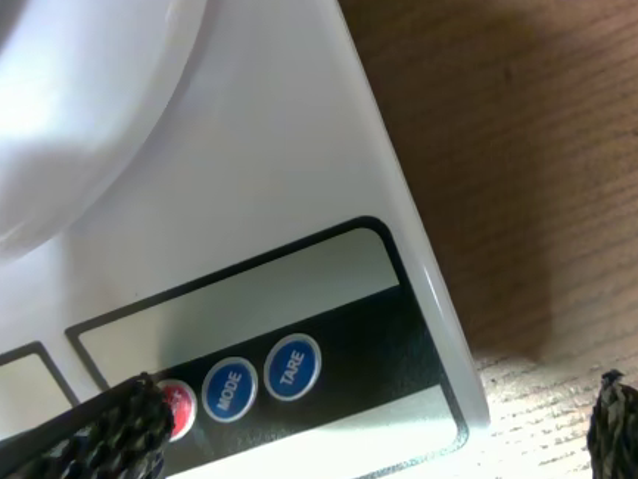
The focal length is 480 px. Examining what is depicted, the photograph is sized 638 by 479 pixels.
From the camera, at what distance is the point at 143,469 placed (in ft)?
0.329

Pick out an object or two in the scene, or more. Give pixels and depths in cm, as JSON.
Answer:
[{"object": "round buttons", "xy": [295, 367], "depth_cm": 9.9}, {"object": "scale", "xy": [349, 199], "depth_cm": 9.0}]

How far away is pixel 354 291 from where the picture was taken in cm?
9.4

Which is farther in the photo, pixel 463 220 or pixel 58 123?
pixel 463 220

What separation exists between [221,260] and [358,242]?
0.088ft

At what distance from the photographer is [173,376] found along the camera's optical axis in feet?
0.337

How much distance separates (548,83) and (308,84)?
0.182ft

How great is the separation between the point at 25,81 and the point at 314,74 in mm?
45

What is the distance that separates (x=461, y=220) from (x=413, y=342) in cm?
3.2

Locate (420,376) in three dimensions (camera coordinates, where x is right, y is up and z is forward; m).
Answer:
(0.021, -0.028, 0.097)

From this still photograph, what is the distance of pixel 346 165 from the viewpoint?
89 millimetres

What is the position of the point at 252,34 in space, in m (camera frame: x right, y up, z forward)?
(-0.011, 0.036, 0.087)

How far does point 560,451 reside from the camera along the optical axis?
0.111 m

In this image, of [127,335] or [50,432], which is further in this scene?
[127,335]

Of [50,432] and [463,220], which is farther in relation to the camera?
[463,220]

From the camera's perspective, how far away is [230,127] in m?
0.091

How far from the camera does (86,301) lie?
10.1cm

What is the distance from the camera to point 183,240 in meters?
0.096
